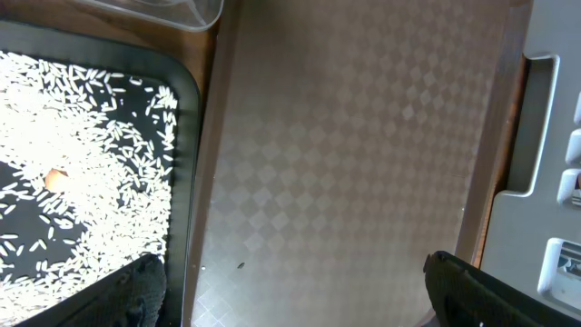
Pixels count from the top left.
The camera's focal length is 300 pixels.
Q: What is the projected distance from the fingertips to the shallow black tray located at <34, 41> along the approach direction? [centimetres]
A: 8.1 cm
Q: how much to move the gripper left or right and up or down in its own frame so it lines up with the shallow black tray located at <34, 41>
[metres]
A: 0.123 m to the left and 0.063 m up
